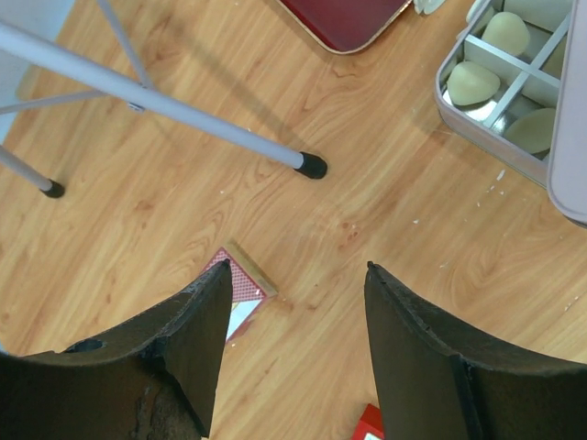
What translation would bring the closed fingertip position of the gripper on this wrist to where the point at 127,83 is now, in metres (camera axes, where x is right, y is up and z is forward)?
(-0.102, 0.102, 0.093)

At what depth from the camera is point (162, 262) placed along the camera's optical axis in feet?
1.362

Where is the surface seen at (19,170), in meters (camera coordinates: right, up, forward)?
(-0.272, 0.049, 0.396)

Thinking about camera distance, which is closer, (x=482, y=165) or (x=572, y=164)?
(x=572, y=164)

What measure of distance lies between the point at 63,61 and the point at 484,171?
28.6 centimetres

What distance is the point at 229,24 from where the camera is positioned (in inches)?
15.25

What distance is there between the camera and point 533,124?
0.873 feet

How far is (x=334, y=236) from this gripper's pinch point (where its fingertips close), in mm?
196

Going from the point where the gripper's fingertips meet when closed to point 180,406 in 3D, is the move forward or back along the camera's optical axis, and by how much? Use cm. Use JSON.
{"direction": "back", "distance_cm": 6.6}

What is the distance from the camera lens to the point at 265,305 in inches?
14.43

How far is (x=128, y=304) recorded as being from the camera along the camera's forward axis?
43.3cm

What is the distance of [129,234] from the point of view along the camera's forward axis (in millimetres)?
433

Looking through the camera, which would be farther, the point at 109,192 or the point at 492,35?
the point at 109,192

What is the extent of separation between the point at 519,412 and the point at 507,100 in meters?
0.243

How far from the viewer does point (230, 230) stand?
383 millimetres

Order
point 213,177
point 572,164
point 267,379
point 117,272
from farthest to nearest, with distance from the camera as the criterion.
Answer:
point 117,272 > point 213,177 > point 267,379 > point 572,164

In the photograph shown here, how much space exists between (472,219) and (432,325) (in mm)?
236

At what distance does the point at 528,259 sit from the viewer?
11.12 inches

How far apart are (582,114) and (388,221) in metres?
0.177

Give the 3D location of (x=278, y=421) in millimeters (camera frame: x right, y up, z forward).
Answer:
(-14, -184, 360)

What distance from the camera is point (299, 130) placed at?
0.356 m

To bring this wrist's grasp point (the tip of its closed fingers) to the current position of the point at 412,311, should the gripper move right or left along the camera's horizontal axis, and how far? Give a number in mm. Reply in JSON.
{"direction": "right", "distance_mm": 27}

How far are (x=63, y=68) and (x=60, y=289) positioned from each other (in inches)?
13.23

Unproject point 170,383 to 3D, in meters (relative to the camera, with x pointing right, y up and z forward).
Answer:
(-0.024, -0.032, 0.076)

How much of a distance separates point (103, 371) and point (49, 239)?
0.511 m

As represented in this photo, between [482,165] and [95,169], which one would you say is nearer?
[482,165]

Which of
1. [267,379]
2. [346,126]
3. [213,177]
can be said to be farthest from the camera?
[213,177]
